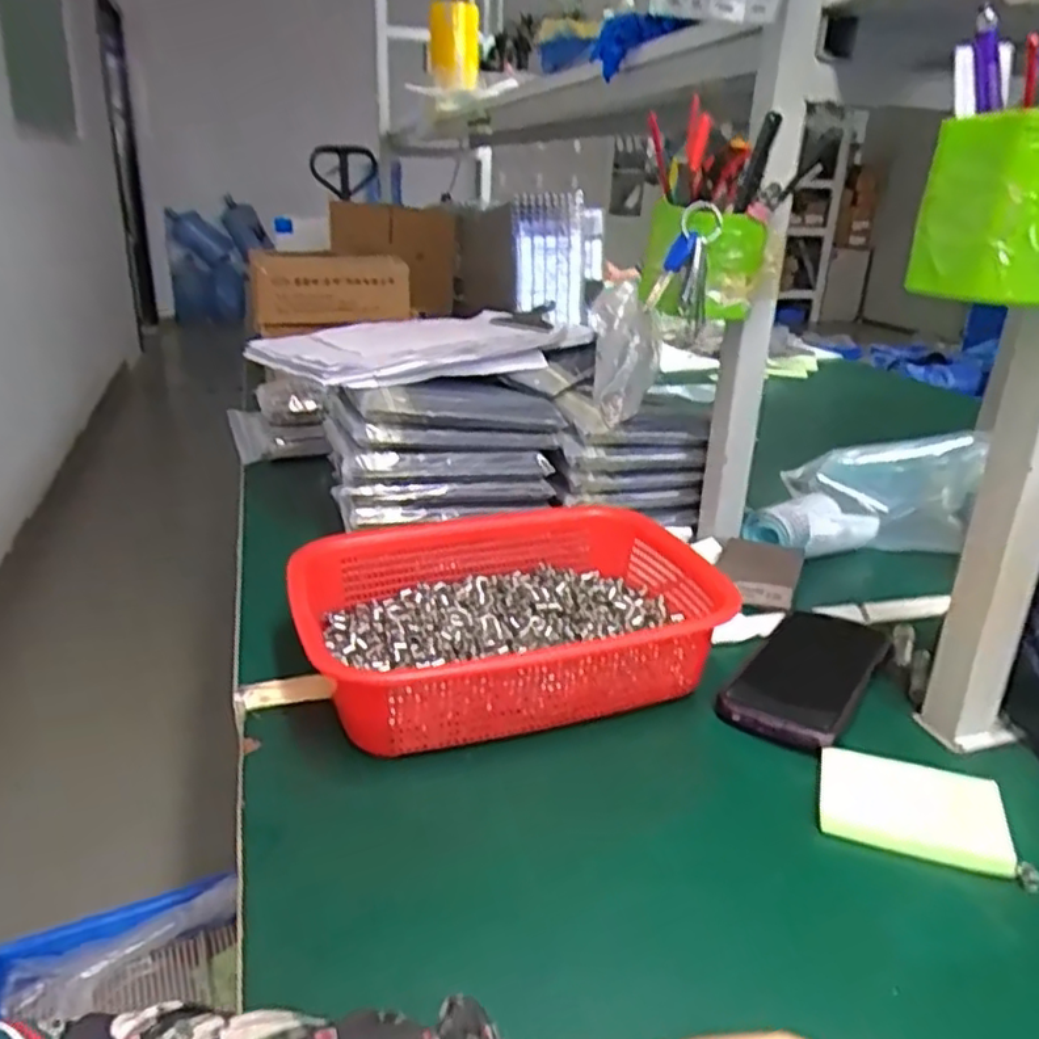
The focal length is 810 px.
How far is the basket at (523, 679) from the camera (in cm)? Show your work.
Edge pixels: (304, 653), (740, 596)
Real span parallel to the image plane ≈ 31.6 cm
Span in pixels = √((740 - 304)² + (653 - 596)²) = 440 px
Depth = focal length · real span / span in pixels = 810 · 31.6 / 440 = 58.2 cm
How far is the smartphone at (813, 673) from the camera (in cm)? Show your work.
Edge pixels: (837, 617), (769, 741)
Real span parallel to the image plane ≈ 10.0 cm
Span in pixels = √((837 - 769)² + (741 - 617)²) = 141 px
Depth = focal length · real span / span in pixels = 810 · 10.0 / 141 = 57.4 cm
